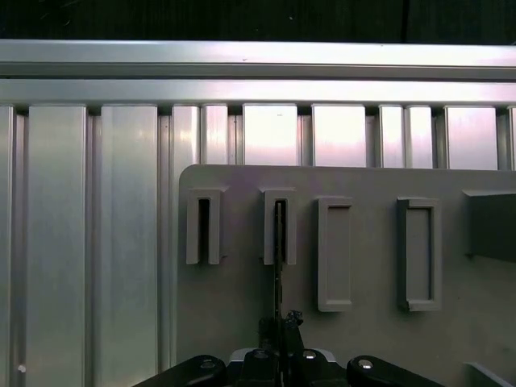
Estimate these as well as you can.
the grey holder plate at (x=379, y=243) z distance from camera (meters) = 0.174
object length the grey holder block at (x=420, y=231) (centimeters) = 5.8
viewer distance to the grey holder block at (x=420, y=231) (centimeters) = 16.6
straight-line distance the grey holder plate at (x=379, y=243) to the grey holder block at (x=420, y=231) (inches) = 0.9
